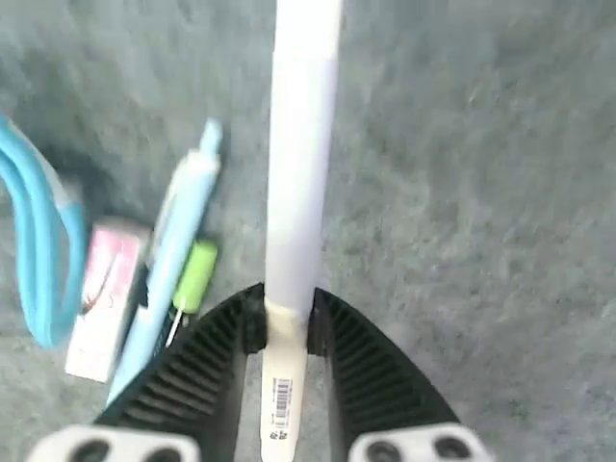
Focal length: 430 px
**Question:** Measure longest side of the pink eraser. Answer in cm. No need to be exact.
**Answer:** 6

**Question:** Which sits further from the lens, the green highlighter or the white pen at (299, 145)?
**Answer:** green highlighter

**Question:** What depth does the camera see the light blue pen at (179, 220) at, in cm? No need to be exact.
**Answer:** 15

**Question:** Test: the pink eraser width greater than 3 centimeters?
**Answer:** No.

